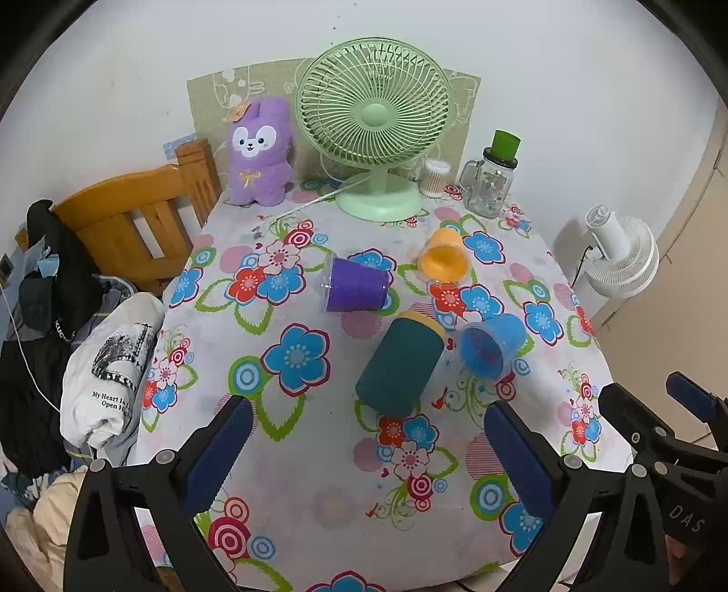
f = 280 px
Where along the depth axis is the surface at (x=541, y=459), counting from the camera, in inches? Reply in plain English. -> Seen from the camera, the surface at (x=541, y=459) lies at a depth of 2.6 inches.
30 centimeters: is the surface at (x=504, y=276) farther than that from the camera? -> Yes
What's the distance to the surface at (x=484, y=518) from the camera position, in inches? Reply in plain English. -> The surface at (x=484, y=518) has a depth from the camera of 9.1 inches.
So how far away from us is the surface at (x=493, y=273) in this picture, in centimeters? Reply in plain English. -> The camera is separated from the surface at (x=493, y=273) by 43.9 centimeters.
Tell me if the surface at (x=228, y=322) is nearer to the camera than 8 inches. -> No
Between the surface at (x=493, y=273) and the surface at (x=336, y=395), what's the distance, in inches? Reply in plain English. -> A string stretched from the surface at (x=493, y=273) to the surface at (x=336, y=395) would measure 12.9 inches.
